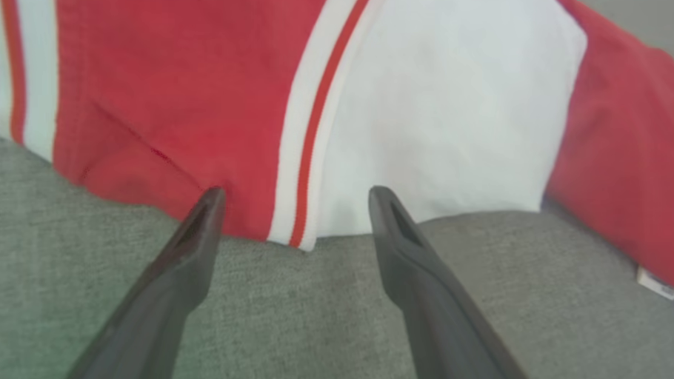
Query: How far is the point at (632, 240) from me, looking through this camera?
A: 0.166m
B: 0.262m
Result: A: 0.166m
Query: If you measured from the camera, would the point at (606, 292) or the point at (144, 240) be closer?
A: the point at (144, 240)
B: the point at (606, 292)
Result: A: the point at (144, 240)
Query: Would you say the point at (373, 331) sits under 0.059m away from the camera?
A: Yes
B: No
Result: B: No
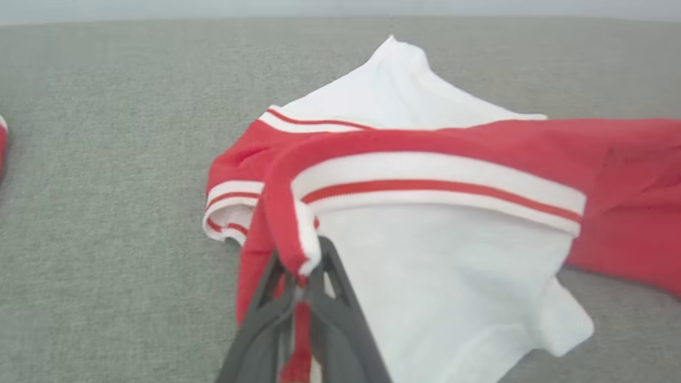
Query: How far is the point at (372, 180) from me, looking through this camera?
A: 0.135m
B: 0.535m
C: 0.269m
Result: A: 0.135m
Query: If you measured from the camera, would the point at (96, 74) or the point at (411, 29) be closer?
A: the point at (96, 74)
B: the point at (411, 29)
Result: A: the point at (96, 74)
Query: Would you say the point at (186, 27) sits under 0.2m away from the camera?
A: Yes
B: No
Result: B: No
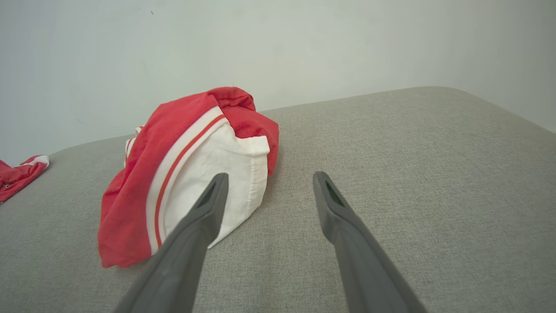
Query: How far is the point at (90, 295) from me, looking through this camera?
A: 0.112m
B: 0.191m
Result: B: 0.191m
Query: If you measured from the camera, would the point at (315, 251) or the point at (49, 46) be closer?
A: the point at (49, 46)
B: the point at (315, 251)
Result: B: the point at (315, 251)
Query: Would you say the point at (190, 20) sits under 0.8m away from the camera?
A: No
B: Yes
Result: B: Yes
